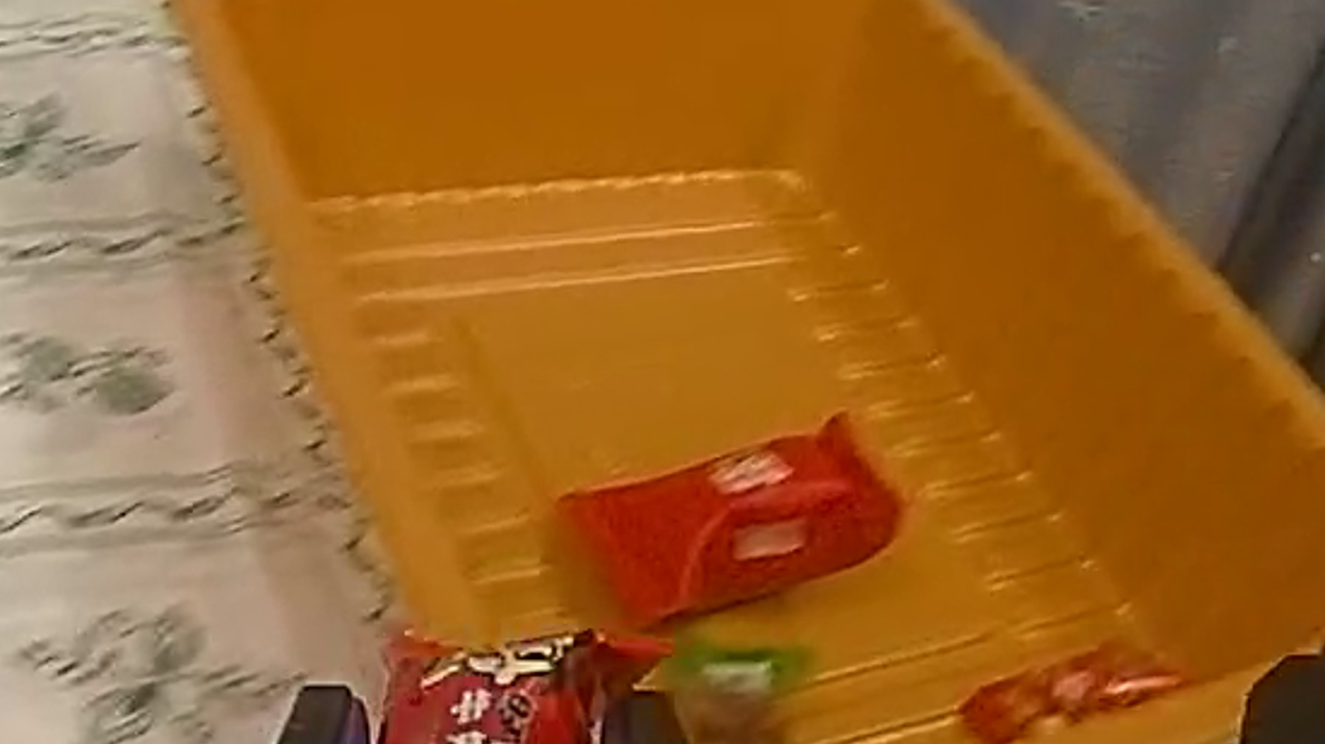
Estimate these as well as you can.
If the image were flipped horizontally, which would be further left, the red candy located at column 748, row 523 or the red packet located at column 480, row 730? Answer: the red candy
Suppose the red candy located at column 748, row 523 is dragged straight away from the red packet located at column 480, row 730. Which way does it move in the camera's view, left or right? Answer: right
